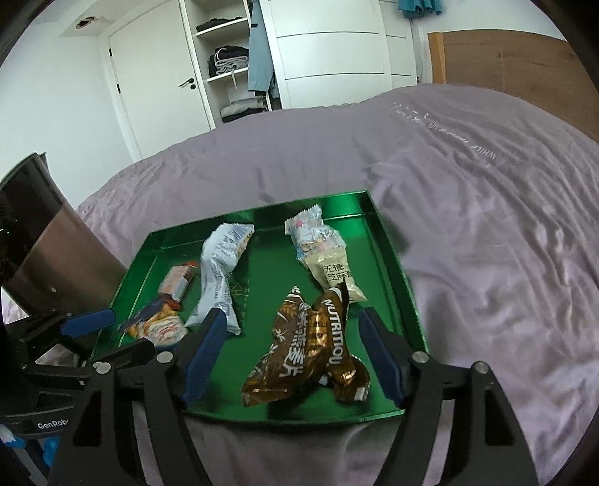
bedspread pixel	487,224
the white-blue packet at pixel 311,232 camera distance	23.5 centimeters.
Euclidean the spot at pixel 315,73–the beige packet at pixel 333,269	142.3 centimeters.
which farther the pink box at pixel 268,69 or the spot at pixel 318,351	Pink box not visible.
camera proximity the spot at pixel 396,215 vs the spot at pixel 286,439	The spot at pixel 286,439.
